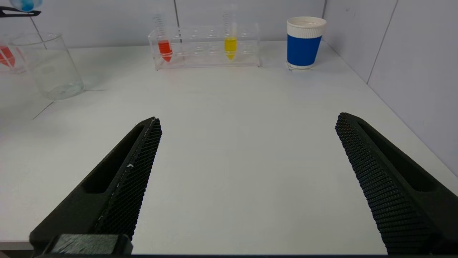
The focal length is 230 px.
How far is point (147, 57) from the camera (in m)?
0.592
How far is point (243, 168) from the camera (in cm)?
28.5
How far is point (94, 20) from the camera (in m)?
0.634
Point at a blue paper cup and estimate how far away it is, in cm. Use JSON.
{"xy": [306, 27], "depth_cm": 44.0}
